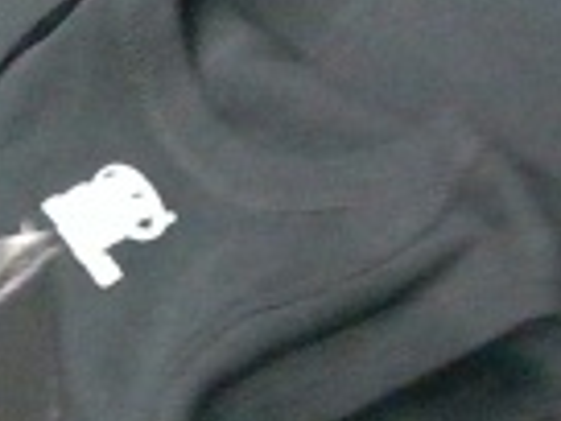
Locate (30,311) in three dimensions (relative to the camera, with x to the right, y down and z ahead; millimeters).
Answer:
(-24, 10, 88)

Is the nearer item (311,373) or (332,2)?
(311,373)

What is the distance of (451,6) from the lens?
9.36 inches

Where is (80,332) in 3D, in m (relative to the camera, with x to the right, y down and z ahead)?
(-0.049, 0.030, 0.224)

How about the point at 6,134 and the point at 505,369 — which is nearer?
the point at 505,369

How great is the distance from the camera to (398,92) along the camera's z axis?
232 millimetres

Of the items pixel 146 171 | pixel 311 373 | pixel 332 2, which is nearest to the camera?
pixel 311 373

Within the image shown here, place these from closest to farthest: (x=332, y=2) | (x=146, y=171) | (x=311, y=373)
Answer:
(x=311, y=373)
(x=146, y=171)
(x=332, y=2)

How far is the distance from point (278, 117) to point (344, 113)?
17mm

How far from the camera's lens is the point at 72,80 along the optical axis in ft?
0.771

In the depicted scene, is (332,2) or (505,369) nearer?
(505,369)

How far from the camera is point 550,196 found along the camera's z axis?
19.9 cm

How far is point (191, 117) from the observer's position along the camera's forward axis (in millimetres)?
230

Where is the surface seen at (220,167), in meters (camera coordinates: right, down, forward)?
(-0.014, -0.011, 0.224)

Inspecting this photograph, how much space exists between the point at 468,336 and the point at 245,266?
5.8 centimetres

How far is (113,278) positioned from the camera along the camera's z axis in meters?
0.221

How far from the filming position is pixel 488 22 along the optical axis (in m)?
0.230

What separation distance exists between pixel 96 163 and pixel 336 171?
0.214 feet

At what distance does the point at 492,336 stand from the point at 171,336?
0.242 feet

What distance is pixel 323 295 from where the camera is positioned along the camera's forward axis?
190mm

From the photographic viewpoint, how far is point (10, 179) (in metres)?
0.243

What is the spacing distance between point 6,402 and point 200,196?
0.143 metres

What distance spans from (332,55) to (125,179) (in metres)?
0.066
